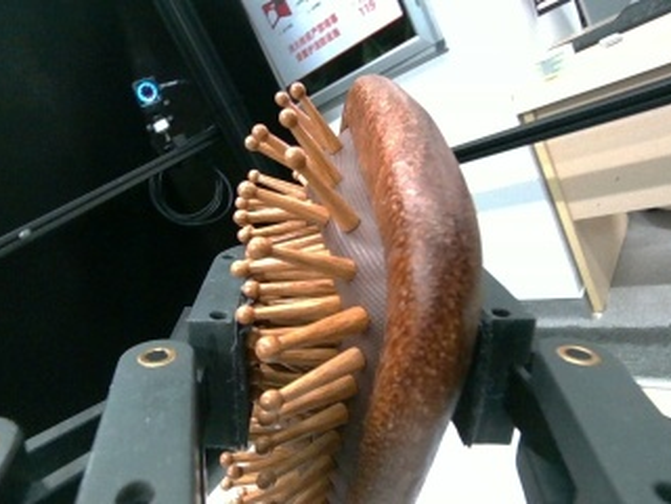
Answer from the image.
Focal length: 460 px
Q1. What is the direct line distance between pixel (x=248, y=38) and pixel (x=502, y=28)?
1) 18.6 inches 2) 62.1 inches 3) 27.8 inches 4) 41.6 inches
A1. 3

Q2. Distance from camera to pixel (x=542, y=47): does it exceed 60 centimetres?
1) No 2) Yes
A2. 2

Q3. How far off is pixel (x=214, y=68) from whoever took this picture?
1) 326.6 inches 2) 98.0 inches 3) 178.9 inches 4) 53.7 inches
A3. 4

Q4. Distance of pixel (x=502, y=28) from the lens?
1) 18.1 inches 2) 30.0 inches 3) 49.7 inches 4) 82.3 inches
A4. 3

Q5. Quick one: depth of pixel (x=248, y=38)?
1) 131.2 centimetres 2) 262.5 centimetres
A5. 1

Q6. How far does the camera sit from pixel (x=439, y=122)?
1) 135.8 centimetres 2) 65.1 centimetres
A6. 1

